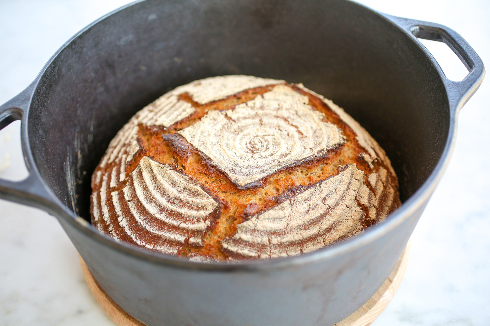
length (the round bread loaf at [240, 173]) ... 19.6 cm
the round bread loaf at [240, 173] depth (from camera) ... 33.4 cm
